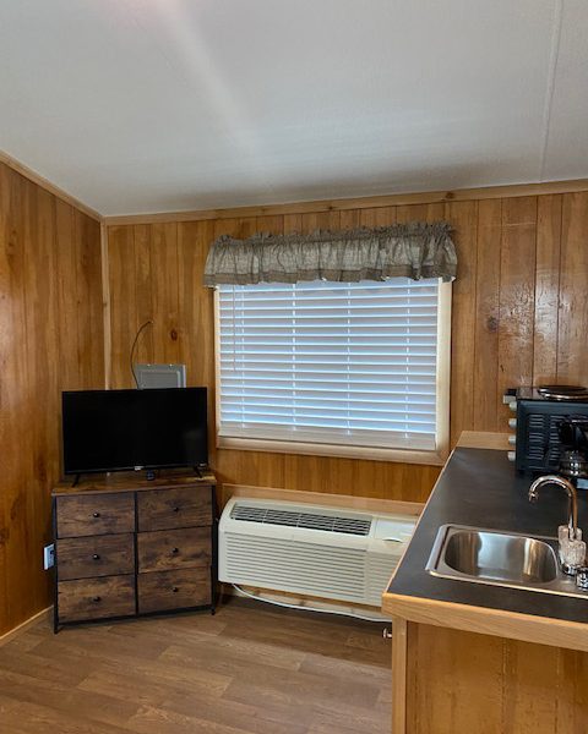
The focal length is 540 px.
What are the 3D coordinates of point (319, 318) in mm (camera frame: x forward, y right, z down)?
(3057, 142, -274)

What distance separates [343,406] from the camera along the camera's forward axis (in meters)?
3.05

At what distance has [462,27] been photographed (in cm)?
161

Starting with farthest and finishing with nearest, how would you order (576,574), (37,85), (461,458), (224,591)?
(224,591), (461,458), (37,85), (576,574)

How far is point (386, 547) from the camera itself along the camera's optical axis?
2.76m

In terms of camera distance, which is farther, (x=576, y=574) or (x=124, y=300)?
(x=124, y=300)

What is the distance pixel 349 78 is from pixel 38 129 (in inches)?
56.3

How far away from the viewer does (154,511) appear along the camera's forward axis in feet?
9.68

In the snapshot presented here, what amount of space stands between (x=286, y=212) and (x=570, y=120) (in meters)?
1.49

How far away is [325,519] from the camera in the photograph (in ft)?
9.77

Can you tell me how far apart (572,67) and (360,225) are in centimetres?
131

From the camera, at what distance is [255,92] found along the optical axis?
6.57 ft

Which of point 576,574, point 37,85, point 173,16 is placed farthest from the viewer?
point 37,85

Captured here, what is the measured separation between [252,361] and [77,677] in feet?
5.91

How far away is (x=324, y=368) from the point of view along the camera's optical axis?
10.1 feet

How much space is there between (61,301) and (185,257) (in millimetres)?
760

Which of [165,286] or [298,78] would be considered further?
[165,286]

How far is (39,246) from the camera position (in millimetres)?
2957

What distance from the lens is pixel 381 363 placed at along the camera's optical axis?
9.71ft

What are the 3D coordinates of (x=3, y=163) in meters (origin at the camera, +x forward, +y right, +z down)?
(2.68, -1.44, -1.01)

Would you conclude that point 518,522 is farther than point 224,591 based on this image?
No

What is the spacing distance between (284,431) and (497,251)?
59.7 inches

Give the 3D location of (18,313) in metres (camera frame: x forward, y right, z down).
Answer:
(2.82, -1.44, -0.28)
